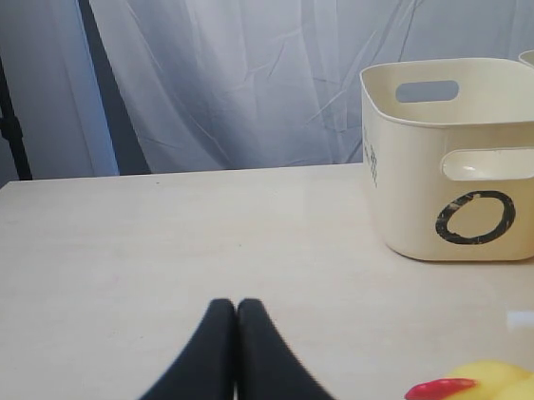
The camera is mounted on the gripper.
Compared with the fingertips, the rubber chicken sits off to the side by 14.2 centimetres to the right.
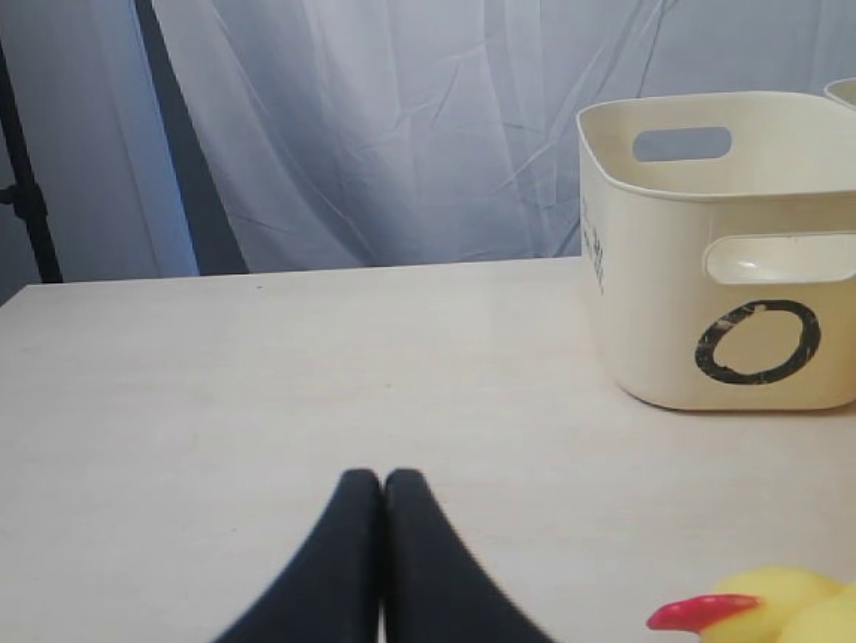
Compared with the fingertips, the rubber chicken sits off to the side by 14.1 centimetres to the right.
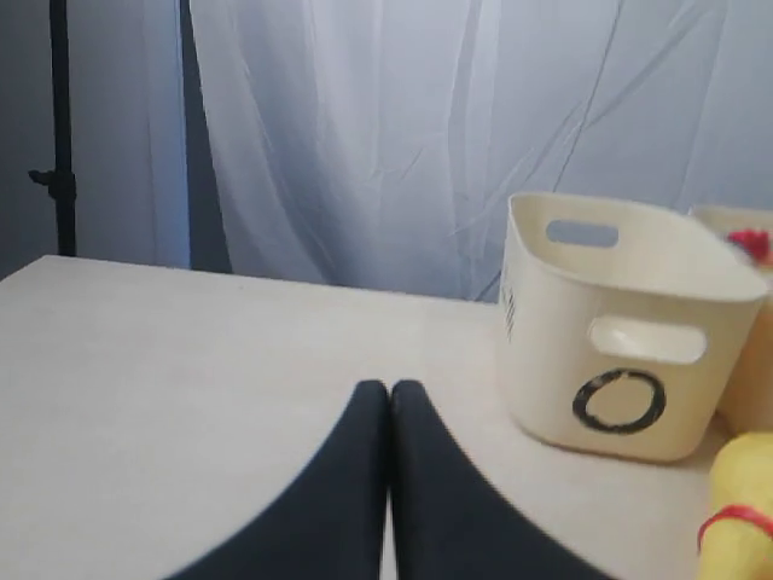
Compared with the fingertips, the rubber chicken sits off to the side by 18.2 centimetres to the right.
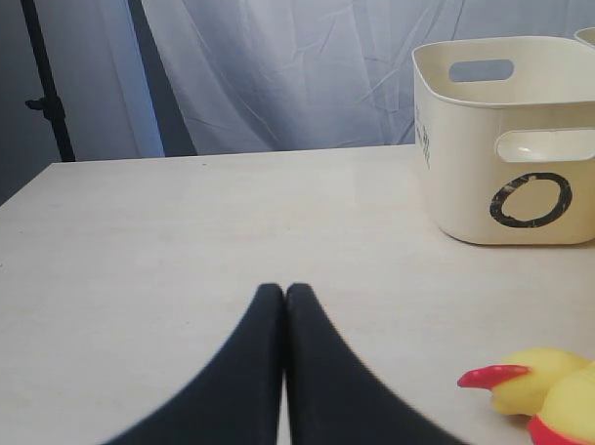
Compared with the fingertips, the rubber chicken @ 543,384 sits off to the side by 14.1 centimetres to the right.
